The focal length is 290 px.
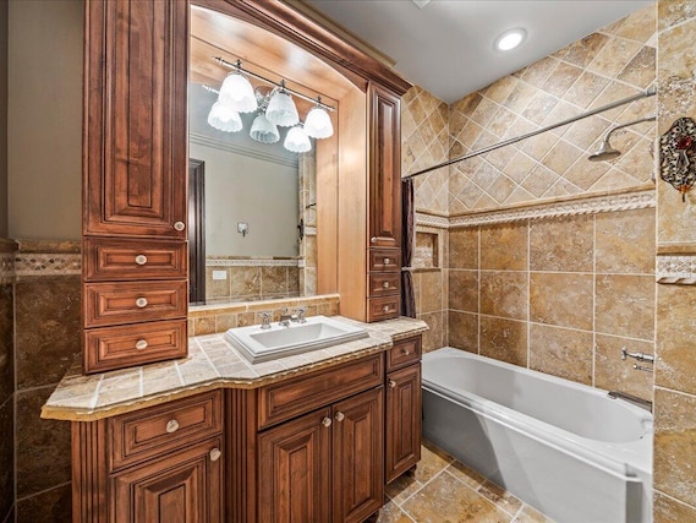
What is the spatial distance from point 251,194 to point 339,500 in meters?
1.53

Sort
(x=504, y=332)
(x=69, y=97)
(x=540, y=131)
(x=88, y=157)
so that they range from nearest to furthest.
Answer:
(x=88, y=157), (x=69, y=97), (x=540, y=131), (x=504, y=332)

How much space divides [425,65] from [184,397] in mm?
2480

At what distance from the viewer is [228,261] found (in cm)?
155

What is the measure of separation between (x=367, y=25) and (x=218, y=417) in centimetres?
218

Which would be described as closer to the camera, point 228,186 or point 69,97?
point 69,97

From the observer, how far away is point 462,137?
2499 mm

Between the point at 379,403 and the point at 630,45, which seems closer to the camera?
the point at 379,403

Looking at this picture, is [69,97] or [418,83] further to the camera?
[418,83]

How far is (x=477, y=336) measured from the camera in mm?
2392

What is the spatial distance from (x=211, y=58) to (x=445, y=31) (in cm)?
142

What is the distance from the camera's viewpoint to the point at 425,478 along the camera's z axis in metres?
1.63

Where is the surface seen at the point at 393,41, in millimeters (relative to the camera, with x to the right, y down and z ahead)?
(309, -1458, 1884)

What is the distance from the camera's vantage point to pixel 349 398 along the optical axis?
1.23m

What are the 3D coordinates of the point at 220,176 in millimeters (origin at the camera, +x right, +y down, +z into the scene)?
(-660, -442, 1539)

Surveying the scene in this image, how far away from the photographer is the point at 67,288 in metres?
1.13

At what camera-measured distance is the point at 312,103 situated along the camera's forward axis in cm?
178

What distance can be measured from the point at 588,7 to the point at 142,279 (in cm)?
268

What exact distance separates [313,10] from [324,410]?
2.09 metres

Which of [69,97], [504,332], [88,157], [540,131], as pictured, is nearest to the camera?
[88,157]

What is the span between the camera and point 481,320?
93.1 inches

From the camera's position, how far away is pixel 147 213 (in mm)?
1041

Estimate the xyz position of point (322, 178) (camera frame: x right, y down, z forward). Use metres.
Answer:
(-0.16, -0.54, 1.87)
